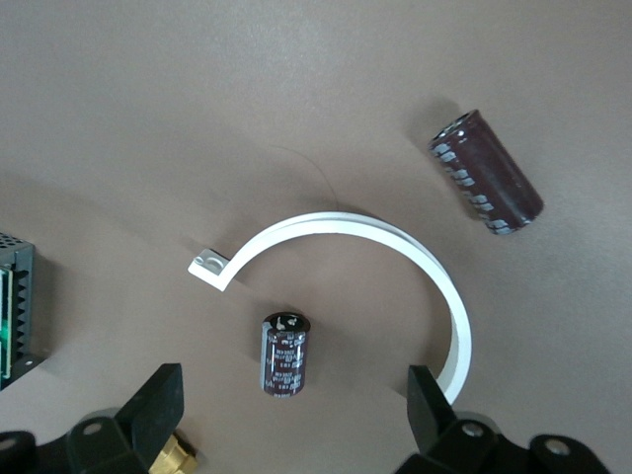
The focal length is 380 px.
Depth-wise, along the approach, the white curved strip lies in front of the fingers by 7.4 centimetres.
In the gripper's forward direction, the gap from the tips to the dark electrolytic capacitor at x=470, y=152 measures 3.2 centimetres.
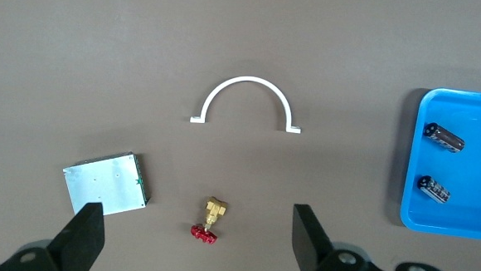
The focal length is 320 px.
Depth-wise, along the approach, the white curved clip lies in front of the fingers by 40.9 centimetres.
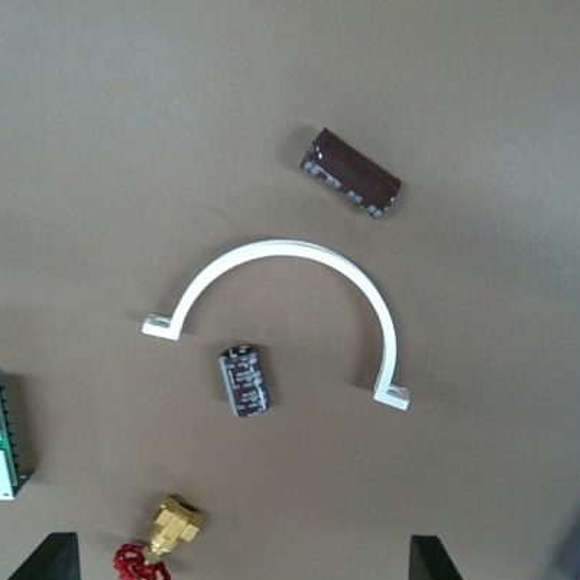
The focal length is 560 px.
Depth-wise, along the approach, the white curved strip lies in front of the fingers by 23.8 centimetres.
